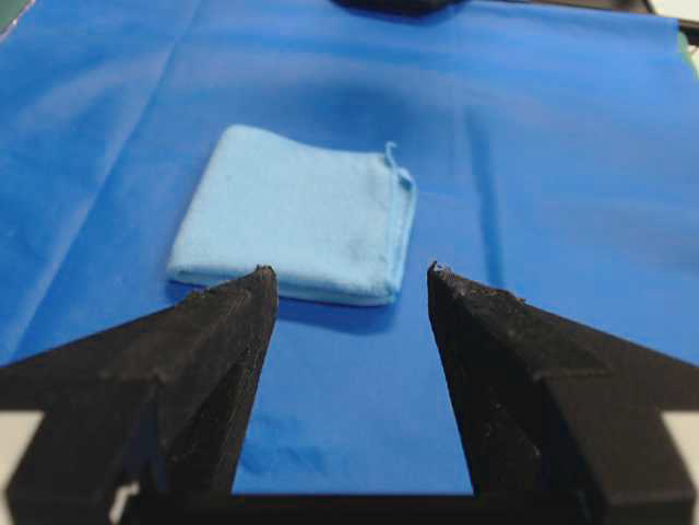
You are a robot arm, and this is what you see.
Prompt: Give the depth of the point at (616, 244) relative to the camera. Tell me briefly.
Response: About 20.3 inches.

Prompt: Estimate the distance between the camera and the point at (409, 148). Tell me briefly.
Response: About 22.7 inches.

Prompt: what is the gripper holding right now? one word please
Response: nothing

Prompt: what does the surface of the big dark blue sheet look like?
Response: plain and smooth with a few creases

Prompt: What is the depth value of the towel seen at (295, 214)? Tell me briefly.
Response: 18.9 inches, roughly.

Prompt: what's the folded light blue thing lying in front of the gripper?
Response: it's a folded cloth, like a small towel.

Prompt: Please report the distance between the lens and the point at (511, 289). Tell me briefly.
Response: 18.6 inches or so.

